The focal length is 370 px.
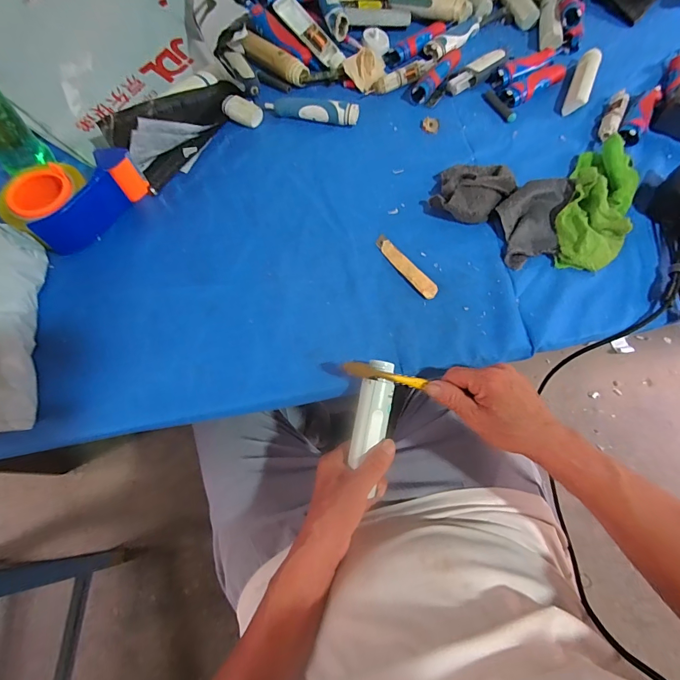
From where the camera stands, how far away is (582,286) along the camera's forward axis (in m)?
0.466

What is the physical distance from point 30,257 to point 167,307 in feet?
0.613

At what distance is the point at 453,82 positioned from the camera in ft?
1.897

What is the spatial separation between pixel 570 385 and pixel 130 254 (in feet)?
3.656

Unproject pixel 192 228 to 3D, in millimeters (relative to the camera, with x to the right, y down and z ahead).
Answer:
(-198, -149, 493)

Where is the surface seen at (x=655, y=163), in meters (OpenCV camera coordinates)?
(0.463, -0.258, 0.539)

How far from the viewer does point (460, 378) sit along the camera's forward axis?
37.6 cm

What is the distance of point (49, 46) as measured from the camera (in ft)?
1.874

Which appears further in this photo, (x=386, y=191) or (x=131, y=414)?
(x=386, y=191)

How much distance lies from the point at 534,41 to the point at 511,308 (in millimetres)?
541

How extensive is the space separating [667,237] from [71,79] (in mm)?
884

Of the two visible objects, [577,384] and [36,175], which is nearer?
[36,175]

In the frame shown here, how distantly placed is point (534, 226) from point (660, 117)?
309mm

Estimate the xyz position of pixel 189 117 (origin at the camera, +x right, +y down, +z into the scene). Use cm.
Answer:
(-21.9, -32.4, 53.6)

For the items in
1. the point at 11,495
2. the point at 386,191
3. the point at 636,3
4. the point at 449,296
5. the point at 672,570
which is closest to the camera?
the point at 672,570

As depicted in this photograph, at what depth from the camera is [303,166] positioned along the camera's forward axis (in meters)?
0.536

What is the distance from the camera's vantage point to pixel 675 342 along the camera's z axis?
3.564 ft

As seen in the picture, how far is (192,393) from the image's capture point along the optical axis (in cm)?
41.1

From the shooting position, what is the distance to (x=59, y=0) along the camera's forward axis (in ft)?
1.936

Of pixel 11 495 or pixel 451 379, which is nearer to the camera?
pixel 451 379

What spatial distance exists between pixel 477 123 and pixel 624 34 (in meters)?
0.385

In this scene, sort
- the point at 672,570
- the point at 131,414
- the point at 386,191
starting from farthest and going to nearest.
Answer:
the point at 386,191 > the point at 131,414 > the point at 672,570

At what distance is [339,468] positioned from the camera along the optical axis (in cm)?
37.9
